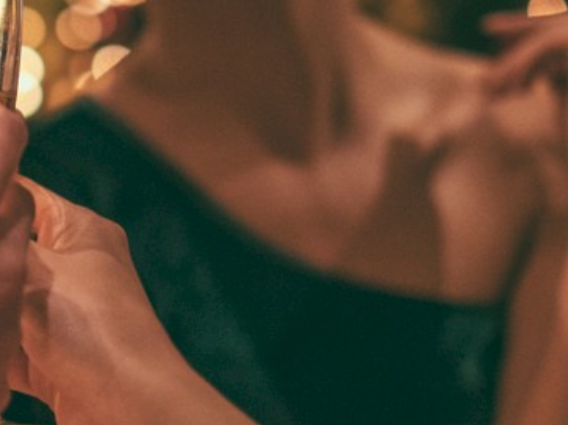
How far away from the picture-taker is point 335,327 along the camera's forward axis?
1582 mm

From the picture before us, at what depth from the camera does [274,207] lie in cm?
165

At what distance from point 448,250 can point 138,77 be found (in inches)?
11.2

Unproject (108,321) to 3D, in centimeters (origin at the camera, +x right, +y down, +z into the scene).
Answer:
(-8, 5, 97)

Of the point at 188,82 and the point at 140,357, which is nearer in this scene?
the point at 140,357

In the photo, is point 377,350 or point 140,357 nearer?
point 140,357

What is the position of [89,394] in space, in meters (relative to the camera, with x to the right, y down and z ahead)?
(-0.09, 0.08, 0.95)

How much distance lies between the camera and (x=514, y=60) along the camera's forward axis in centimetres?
163

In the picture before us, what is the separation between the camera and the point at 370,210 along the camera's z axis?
1660 millimetres

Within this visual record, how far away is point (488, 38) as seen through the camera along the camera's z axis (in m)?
1.99

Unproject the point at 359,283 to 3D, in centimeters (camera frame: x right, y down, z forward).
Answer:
(6, 6, 162)

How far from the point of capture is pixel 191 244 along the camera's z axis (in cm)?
158

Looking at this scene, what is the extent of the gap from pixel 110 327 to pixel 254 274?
2.06 ft

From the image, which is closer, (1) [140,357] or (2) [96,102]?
(1) [140,357]

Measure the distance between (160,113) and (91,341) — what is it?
0.69m

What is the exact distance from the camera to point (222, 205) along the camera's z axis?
1.62 m

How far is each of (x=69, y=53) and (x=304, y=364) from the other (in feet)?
1.63

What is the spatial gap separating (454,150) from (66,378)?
0.78 metres

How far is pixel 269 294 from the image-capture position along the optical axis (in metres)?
1.58

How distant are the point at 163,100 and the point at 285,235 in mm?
144

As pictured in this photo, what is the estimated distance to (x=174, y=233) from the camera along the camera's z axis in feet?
5.19
